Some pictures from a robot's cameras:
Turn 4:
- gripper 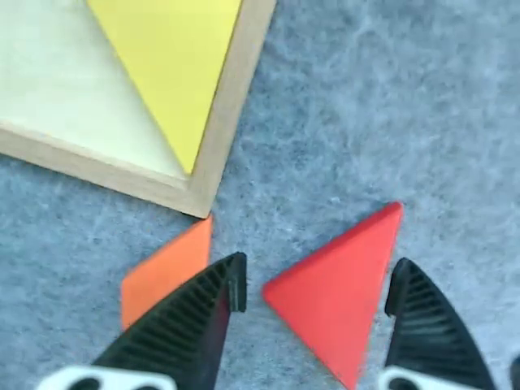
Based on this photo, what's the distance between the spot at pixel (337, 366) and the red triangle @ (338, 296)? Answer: approx 0.035 m
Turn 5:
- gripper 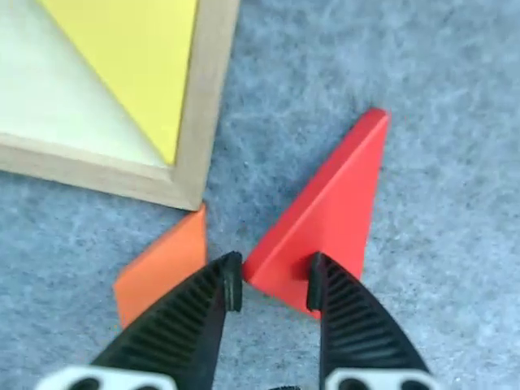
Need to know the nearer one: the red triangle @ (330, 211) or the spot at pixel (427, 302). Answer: Looks like the red triangle @ (330, 211).
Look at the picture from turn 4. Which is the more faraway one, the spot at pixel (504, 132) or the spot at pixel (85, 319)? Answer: The spot at pixel (85, 319) sits farther back.
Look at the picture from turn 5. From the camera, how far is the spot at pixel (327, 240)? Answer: Depth: 0.121 m.
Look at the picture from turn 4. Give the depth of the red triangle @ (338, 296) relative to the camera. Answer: I'd say 0.148 m.
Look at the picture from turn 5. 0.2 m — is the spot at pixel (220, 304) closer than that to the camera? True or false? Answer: true
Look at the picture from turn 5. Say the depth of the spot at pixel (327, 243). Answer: The depth is 0.122 m.
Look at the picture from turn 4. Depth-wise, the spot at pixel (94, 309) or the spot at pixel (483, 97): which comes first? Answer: The spot at pixel (483, 97) is in front.
